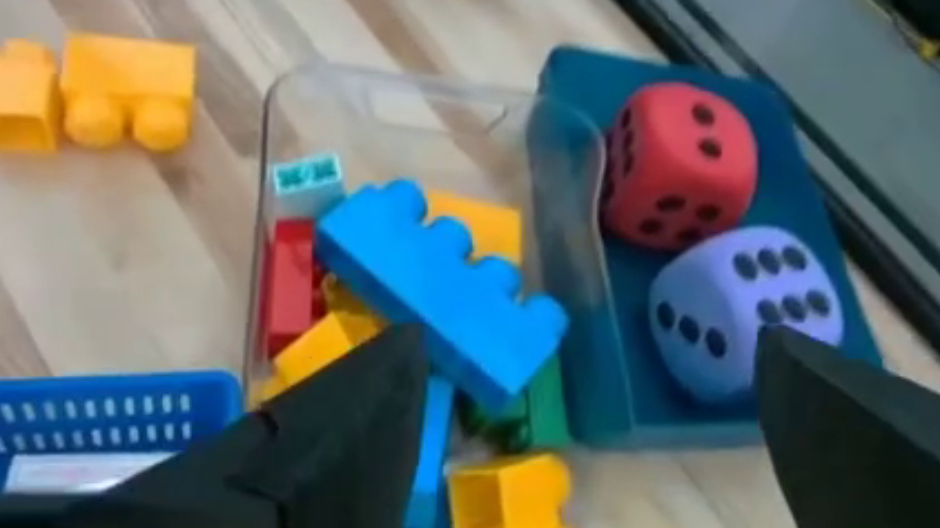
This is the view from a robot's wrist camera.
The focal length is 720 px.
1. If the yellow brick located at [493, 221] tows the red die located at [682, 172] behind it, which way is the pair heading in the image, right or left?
left
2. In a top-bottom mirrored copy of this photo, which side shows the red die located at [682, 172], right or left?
right
